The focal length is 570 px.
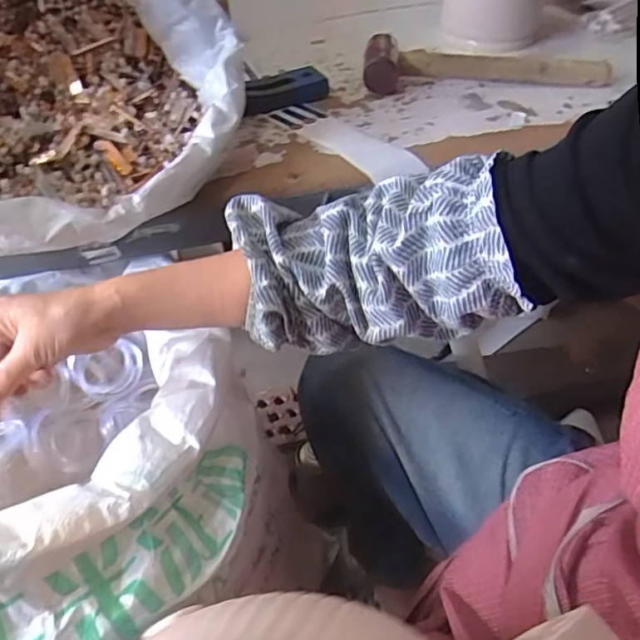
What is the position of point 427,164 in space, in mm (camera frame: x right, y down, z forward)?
(112, -162, 595)

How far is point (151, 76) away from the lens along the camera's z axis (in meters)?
0.611

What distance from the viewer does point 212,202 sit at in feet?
1.780

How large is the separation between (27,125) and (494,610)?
576 mm

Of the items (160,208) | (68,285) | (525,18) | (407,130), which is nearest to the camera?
(160,208)

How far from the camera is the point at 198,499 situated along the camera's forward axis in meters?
0.479

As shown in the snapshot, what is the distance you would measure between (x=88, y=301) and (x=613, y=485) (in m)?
0.396

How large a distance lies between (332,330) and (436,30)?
25.02 inches

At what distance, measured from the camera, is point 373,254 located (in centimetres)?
37.9

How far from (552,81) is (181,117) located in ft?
1.488

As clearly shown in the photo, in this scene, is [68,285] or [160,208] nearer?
[160,208]

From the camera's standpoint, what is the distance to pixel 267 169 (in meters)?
0.576

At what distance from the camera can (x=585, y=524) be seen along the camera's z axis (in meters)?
0.390

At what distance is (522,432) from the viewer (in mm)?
519

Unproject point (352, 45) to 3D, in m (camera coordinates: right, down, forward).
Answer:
(0.049, -0.408, 0.846)

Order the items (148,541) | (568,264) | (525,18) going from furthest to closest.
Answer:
(525,18)
(148,541)
(568,264)

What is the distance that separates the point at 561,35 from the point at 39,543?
90.1 centimetres

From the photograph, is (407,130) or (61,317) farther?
(407,130)

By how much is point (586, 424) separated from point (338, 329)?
0.757 metres

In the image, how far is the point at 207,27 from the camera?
0.573m

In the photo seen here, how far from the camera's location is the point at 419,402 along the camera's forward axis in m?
0.544

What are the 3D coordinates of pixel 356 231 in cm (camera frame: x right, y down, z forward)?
(2.6, -6.1, 39.3)

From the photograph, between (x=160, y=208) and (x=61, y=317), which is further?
(x=160, y=208)
